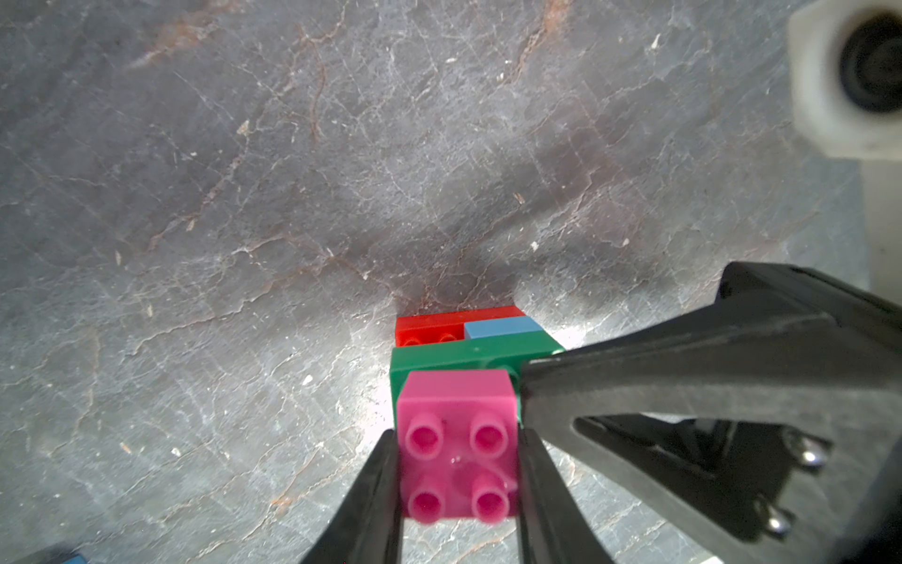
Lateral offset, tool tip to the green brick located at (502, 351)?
Best guess: 0.017 meters to the right.
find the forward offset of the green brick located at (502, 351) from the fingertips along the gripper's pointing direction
Still 0.028 meters.
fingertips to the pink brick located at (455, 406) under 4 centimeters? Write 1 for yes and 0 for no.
1
